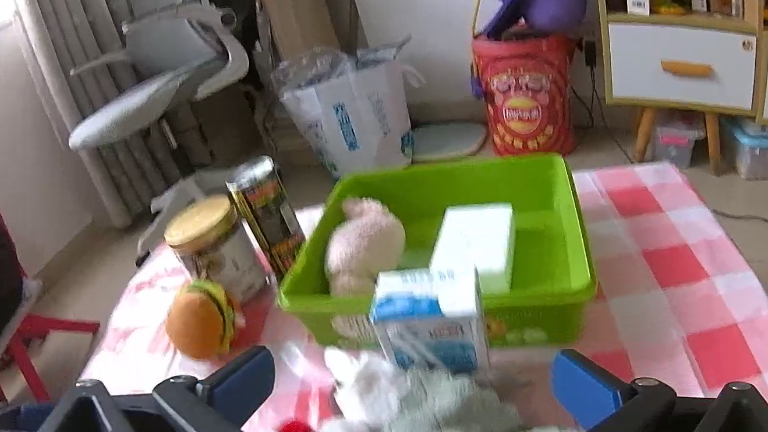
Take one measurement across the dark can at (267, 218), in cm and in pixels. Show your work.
True span ~ 4.7 cm
Edges: (250, 227), (291, 207)
Apparent span = sqrt((291 - 250)**2 + (227 - 207)**2) = 46 px
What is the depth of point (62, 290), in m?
1.261
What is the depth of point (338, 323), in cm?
35.1
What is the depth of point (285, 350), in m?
0.391
